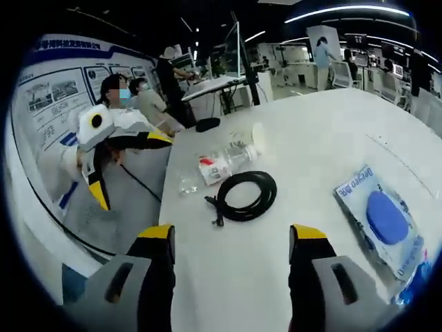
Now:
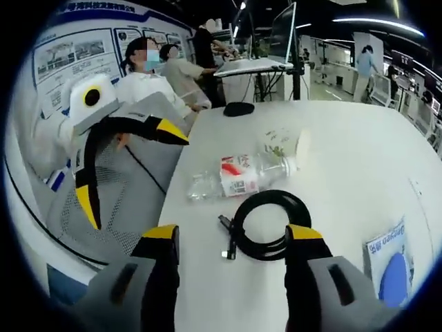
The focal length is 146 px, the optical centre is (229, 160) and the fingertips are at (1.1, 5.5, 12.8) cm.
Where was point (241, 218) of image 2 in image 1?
[222, 196]
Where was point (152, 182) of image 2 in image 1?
[148, 192]
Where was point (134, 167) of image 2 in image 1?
[130, 181]
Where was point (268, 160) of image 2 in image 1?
[234, 151]
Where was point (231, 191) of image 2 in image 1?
[210, 179]
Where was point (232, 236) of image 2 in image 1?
[218, 208]
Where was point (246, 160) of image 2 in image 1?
[216, 153]
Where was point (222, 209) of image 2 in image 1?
[206, 194]
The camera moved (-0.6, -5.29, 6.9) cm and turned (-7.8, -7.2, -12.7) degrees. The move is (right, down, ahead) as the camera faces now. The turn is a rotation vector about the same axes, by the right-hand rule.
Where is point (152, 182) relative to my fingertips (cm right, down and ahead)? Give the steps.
In image 1: (148, 192)
Lens distortion: large, but it mostly cancels out here
With the camera's turn undone = (148, 192) rotated by (7.8, 7.2, 12.7) degrees = (169, 155)
Disparity in y = 155 - 182 = -27 px
Pixels from centre = 155 - 160 = -5 px
Depth = (focal length * move down - pixels from centre * move ahead) / disparity = (146 * (-5.29) - (-5) * 6.9) / (-27) = (-772.34 - (-34.5)) / (-27) = -737.84 / (-27) = 27.3 cm
Right of the camera: about -15.9 cm
Down from the camera: about 4.7 cm
From the fingertips = (right, down, depth) - fingertips = (-15.9, 4.7, 27.3) - (1.1, 5.5, 12.8) = (-17.0, -0.8, 14.5) cm
Between the fingers? no
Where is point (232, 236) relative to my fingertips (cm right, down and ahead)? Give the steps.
In image 1: (218, 208)
Lens distortion: too large to triangulate
Depth by eye: about 16.9 cm
Right of the camera: about 0.4 cm
Down from the camera: about 9.8 cm
From the fingertips = (right, down, depth) - fingertips = (0.4, 9.8, 16.9) - (1.1, 5.5, 12.8) = (-0.7, 4.3, 4.1) cm
Between the fingers? no
